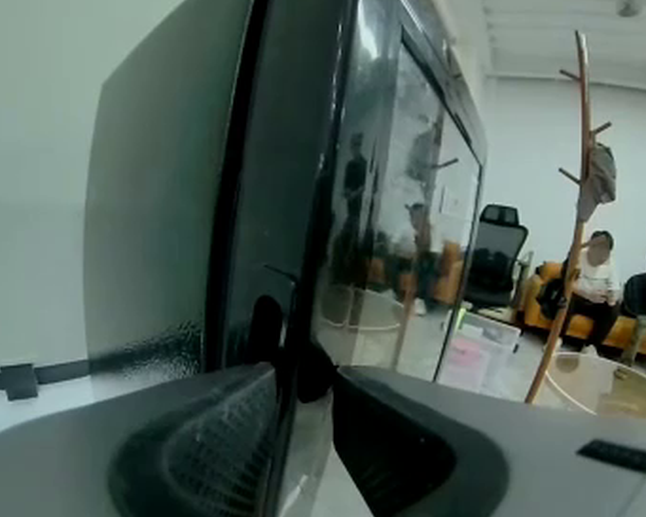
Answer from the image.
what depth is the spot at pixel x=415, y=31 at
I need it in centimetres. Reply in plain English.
From the viewpoint of this photo, the spot at pixel x=415, y=31 is 11.0 cm away.

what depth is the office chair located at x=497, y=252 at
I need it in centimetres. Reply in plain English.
From the viewpoint of this photo, the office chair located at x=497, y=252 is 237.0 cm away.

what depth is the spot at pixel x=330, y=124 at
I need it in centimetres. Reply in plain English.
From the viewpoint of this photo, the spot at pixel x=330, y=124 is 8.8 cm away.

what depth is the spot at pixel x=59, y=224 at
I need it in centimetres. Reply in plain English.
From the viewpoint of this photo, the spot at pixel x=59, y=224 is 43.4 cm away.

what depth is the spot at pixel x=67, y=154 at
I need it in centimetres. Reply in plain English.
From the viewpoint of this photo, the spot at pixel x=67, y=154 is 40.9 cm away.

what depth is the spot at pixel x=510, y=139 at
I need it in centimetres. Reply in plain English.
From the viewpoint of this photo, the spot at pixel x=510, y=139 is 271.5 cm away.

